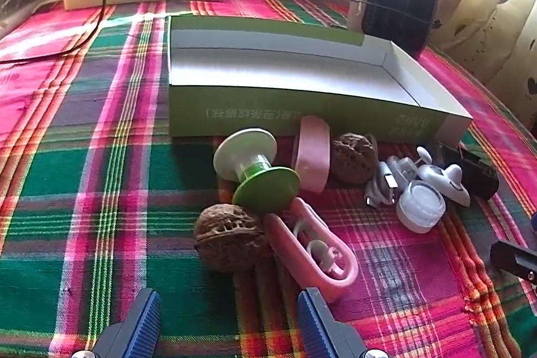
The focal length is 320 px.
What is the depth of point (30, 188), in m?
0.155
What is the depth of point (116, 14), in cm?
35.2
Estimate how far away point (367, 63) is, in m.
0.306
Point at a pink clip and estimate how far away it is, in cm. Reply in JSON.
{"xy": [316, 258], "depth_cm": 13.3}
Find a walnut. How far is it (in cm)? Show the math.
Pixel: (229, 234)
Edges: (194, 238), (265, 238)
Span in the image = 265 − 194 = 71 px
Real span ≈ 2.8 cm
Depth = focal length × real span ÷ span in the image = 320 × 2.8 ÷ 71 = 12.6 cm
